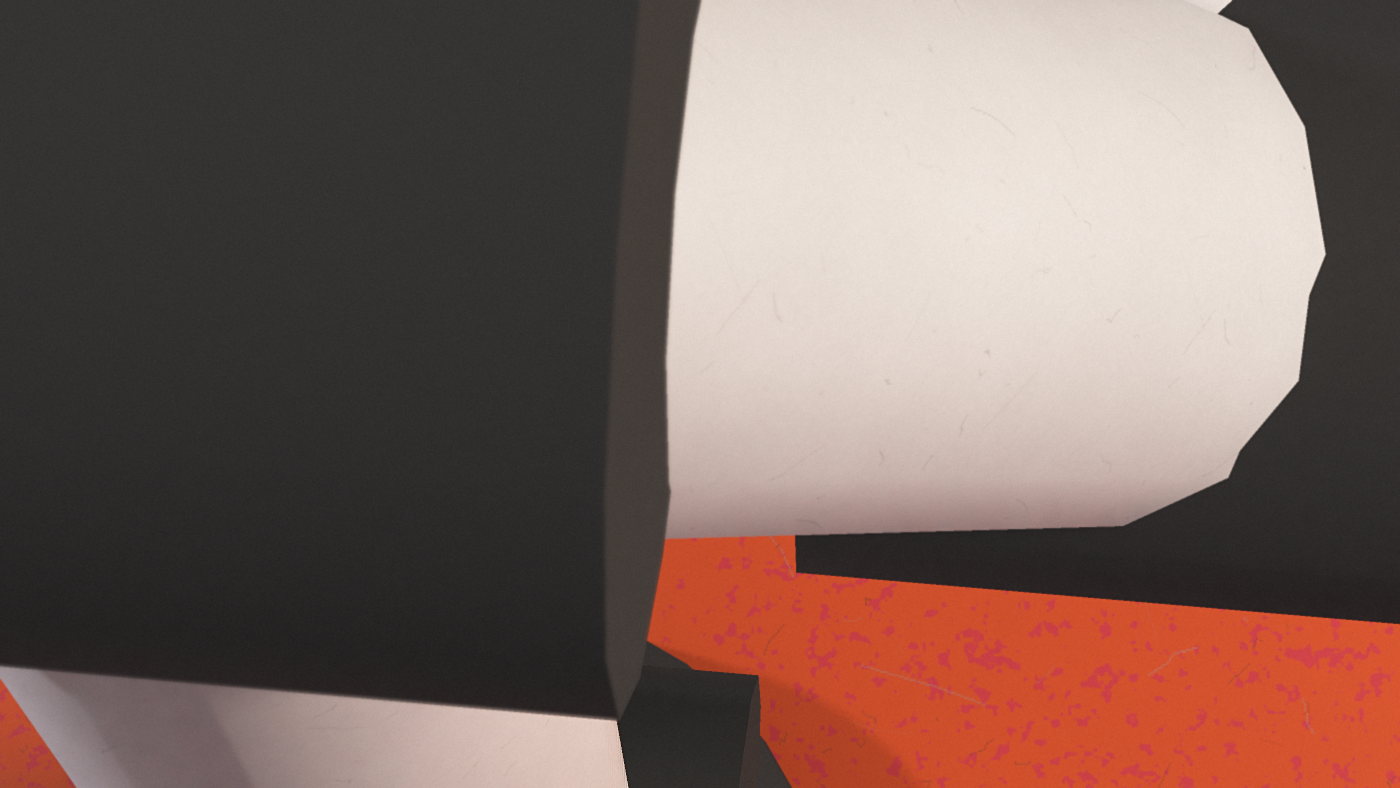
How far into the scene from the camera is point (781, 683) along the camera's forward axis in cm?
73.8

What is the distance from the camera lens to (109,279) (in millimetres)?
282

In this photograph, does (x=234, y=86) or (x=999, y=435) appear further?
(x=999, y=435)

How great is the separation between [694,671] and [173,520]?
305 mm

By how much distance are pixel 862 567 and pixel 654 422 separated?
5.55 inches

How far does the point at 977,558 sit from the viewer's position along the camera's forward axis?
0.458 m

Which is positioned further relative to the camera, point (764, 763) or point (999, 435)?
point (764, 763)

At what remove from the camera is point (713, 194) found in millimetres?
336

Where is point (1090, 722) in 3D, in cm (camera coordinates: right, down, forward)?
(7.8, 6.6, 73.4)

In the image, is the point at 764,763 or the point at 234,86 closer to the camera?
the point at 234,86

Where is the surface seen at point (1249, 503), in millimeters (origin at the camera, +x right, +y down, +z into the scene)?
(66, 13, 441)

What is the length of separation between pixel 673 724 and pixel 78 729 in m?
0.194

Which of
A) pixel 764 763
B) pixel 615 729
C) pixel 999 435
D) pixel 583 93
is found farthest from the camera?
pixel 764 763

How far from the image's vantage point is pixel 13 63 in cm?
28.2

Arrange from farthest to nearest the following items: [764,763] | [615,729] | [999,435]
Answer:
1. [764,763]
2. [615,729]
3. [999,435]

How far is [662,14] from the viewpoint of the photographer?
0.301 metres

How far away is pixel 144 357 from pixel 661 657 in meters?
0.428

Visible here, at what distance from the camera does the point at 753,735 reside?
59.2 centimetres

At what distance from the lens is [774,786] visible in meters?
0.702

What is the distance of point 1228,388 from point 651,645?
11.83 inches

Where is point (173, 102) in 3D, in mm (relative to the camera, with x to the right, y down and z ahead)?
(-40, -22, 281)

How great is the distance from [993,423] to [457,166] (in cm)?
12.2

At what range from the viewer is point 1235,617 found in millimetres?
735
